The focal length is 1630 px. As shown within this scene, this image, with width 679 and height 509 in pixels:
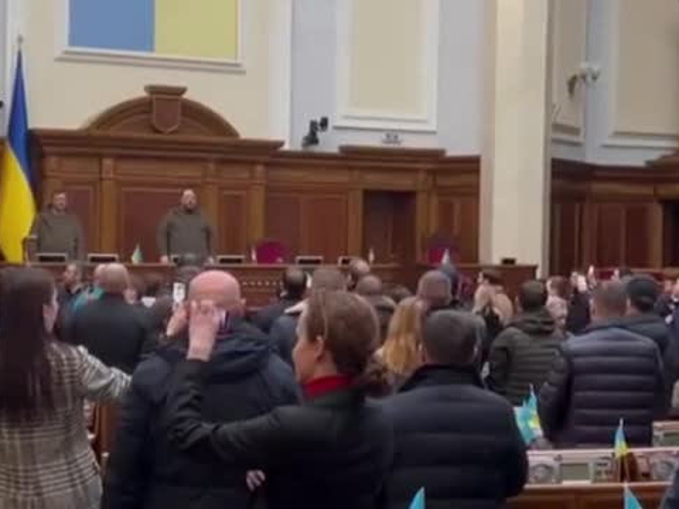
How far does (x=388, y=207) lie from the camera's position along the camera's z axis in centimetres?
2118

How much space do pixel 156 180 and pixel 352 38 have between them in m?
3.47

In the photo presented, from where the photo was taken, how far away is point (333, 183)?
20.4 meters

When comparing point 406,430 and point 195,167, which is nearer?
point 406,430

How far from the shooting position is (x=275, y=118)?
20.3 metres

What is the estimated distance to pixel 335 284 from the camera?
21.9 ft

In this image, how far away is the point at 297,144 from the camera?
67.0 feet

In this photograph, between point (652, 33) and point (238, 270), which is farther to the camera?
point (652, 33)

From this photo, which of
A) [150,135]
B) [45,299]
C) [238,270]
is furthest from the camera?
[150,135]

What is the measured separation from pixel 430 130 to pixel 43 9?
5.28 meters

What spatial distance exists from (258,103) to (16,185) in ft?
11.9

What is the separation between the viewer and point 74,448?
500 cm

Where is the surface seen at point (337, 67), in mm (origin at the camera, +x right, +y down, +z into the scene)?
(-27, -2372, 20664)

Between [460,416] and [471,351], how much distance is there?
0.63 ft

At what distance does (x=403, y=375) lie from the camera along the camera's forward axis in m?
5.98

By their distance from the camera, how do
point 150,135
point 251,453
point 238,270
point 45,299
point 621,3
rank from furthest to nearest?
point 621,3 > point 150,135 > point 238,270 > point 45,299 > point 251,453

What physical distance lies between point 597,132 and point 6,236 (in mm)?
8980

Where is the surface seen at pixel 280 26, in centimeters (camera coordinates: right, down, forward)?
(-73, -285, 2039)

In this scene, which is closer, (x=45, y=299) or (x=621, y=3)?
(x=45, y=299)

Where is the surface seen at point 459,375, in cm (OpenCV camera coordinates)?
(35, 35, 472)

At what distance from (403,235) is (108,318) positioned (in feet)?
43.1

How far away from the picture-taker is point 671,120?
22948 mm

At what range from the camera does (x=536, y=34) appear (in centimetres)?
2047
